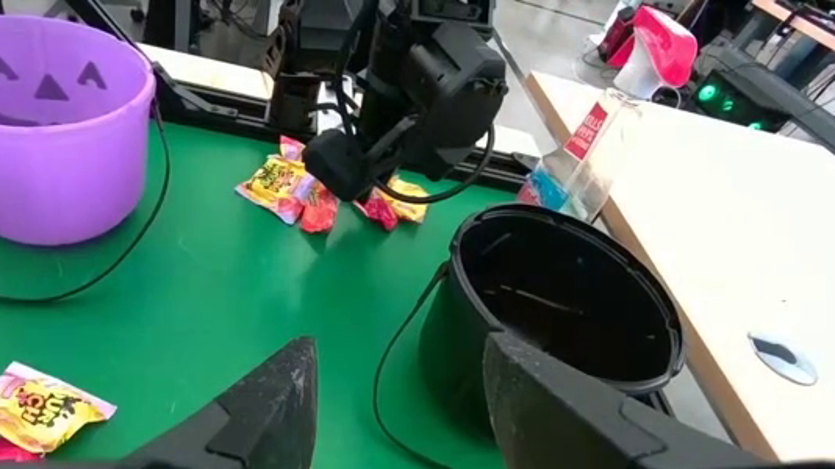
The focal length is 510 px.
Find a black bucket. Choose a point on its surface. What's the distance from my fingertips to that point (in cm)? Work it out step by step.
Where the fingertips would meet: at (398, 365), depth ≈ 10.9 cm
Black bucket: at (546, 282), depth ≈ 46.0 cm
Ahead = object depth - fingertip depth = 46.0 - 10.9 = 35.1 cm
Right of the fingertips ≈ 16.9 cm
Down from the fingertips ≈ -1.6 cm
Straight-line distance = √(ahead² + right² + down²) = √(35.1² + 16.9² + (-1.6)²) = 39.0 cm
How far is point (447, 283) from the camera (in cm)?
35.9
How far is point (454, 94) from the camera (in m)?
0.351
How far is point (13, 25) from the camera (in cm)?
43.3
